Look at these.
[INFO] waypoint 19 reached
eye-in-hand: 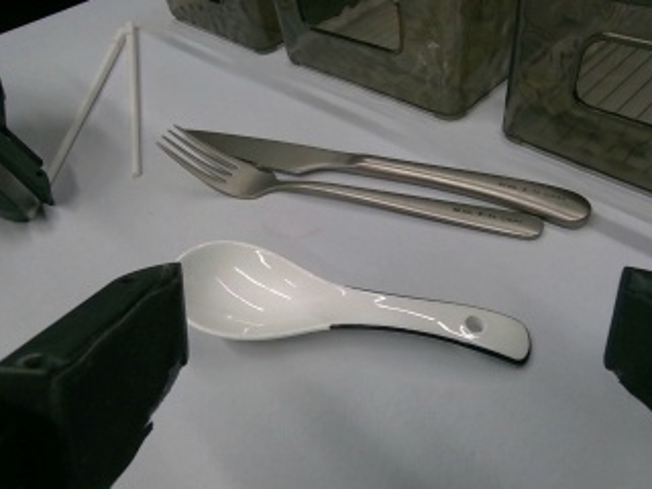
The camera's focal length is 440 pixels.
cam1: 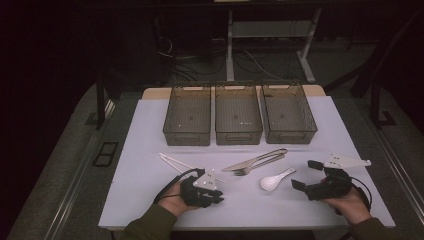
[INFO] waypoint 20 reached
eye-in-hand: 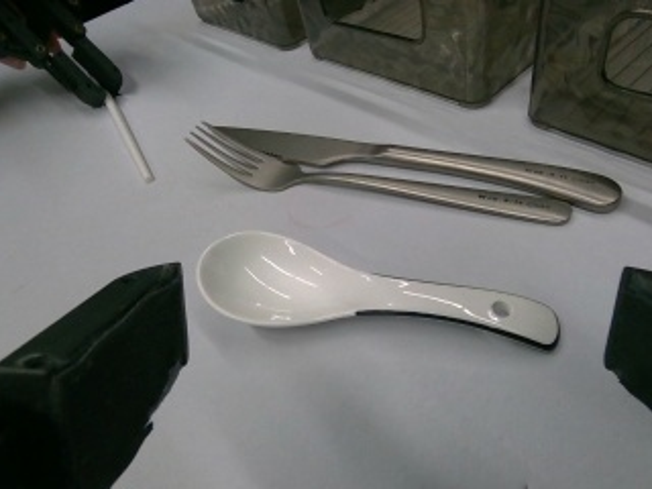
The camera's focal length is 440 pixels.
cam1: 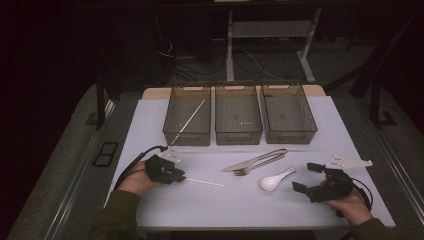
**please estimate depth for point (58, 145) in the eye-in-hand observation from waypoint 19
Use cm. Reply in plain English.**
Seen from the camera, point (58, 145) in the eye-in-hand observation from waypoint 19 lies at a depth of 30.8 cm.

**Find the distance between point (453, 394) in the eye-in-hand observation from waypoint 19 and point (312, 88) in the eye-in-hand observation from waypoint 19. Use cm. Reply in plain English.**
The direct distance between point (453, 394) in the eye-in-hand observation from waypoint 19 and point (312, 88) in the eye-in-hand observation from waypoint 19 works out to 21.7 cm.

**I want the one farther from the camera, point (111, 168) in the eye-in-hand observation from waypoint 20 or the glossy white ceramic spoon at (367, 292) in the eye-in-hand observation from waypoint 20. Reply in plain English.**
Of the two, point (111, 168) in the eye-in-hand observation from waypoint 20 and the glossy white ceramic spoon at (367, 292) in the eye-in-hand observation from waypoint 20, the farther is point (111, 168) in the eye-in-hand observation from waypoint 20.

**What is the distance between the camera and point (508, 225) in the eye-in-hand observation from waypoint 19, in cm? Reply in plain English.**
Point (508, 225) in the eye-in-hand observation from waypoint 19 lies at roughly 18.3 cm from the camera.

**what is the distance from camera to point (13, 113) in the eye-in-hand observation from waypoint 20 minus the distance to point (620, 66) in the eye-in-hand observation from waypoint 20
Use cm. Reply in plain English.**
Depth-wise, point (13, 113) in the eye-in-hand observation from waypoint 20 exceeds point (620, 66) in the eye-in-hand observation from waypoint 20 by 16.7 cm.

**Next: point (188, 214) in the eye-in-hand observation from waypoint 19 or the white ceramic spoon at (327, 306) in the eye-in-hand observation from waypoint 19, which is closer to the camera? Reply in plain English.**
Depth-wise, of point (188, 214) in the eye-in-hand observation from waypoint 19 and the white ceramic spoon at (327, 306) in the eye-in-hand observation from waypoint 19, the nearer is the white ceramic spoon at (327, 306) in the eye-in-hand observation from waypoint 19.

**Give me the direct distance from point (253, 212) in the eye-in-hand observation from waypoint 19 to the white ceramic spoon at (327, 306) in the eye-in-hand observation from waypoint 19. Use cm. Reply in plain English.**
The distance separating point (253, 212) in the eye-in-hand observation from waypoint 19 and the white ceramic spoon at (327, 306) in the eye-in-hand observation from waypoint 19 is roughly 7.4 cm.

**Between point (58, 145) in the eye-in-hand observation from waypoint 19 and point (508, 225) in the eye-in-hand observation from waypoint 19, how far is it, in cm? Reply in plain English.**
Between point (508, 225) in the eye-in-hand observation from waypoint 19 and point (58, 145) in the eye-in-hand observation from waypoint 19, the distance is 29.3 cm.

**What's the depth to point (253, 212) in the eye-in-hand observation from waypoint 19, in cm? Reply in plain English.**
The z-distance from the camera to point (253, 212) in the eye-in-hand observation from waypoint 19 is 22.3 cm.

